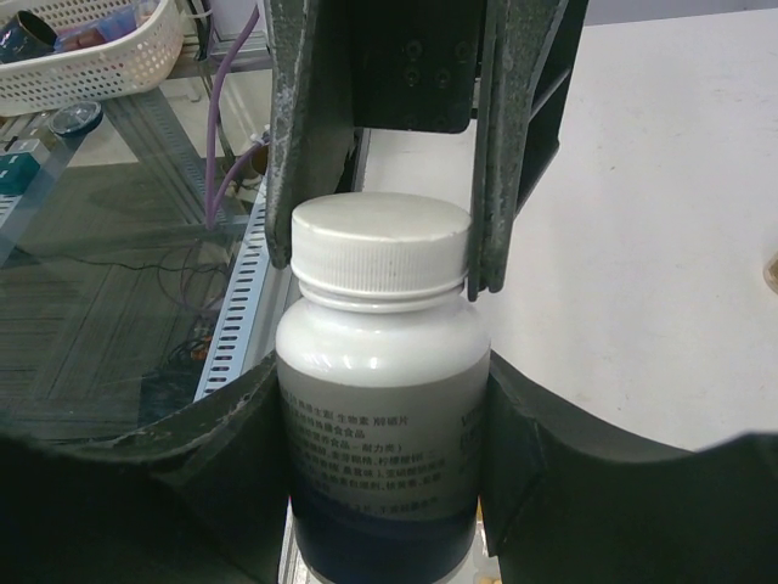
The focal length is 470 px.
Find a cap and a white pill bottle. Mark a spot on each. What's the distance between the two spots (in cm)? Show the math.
Cap: pixel (377, 246), depth ≈ 8.9 cm
White pill bottle: pixel (382, 347), depth ≈ 9.4 cm
Offset across the image ≈ 1.9 cm
Depth offset = 9.4 - 8.9 = 0.5 cm
Total distance = √(offset across the image² + depth offset²) = √(1.9² + 0.5²) = 2.0 cm
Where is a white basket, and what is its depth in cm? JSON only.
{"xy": [128, 66], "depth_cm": 66.7}
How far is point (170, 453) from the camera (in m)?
0.063
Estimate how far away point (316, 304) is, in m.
0.101
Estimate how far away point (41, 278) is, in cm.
68.9
